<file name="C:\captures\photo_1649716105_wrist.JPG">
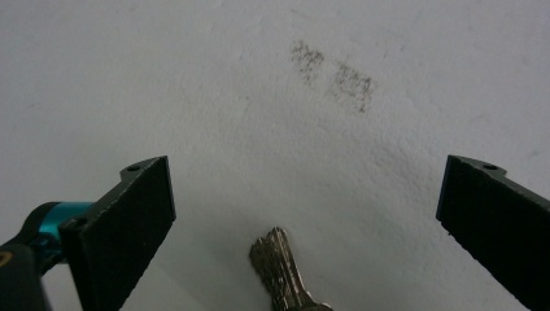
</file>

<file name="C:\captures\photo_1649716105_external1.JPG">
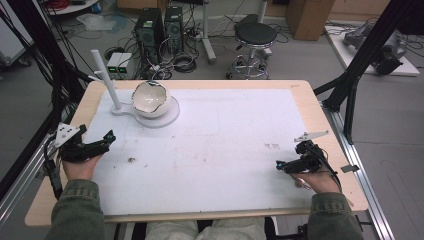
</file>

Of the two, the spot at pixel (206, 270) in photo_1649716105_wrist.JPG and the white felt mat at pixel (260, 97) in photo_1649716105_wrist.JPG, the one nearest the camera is the spot at pixel (206, 270) in photo_1649716105_wrist.JPG.
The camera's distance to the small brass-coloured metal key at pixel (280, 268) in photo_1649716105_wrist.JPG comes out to 11.8 cm.
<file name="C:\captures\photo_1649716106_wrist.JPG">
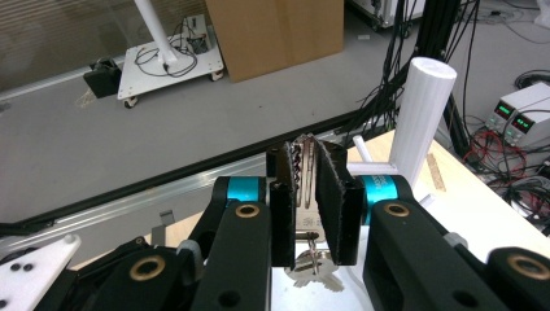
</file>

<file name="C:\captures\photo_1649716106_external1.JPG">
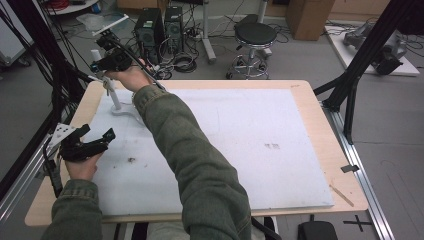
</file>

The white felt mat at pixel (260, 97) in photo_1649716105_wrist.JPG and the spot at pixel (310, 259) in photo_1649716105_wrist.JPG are 8.2 cm apart.
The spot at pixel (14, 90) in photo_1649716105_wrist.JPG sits 15.7 cm from the camera.
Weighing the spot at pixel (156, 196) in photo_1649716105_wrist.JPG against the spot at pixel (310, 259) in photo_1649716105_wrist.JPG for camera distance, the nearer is the spot at pixel (156, 196) in photo_1649716105_wrist.JPG.
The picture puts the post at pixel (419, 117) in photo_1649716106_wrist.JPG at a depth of 13.4 cm.
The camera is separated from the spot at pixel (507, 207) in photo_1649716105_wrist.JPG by 6.8 cm.
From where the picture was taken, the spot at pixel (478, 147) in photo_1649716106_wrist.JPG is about 115.4 cm away.
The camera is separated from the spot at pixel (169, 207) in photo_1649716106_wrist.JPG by 122.0 cm.
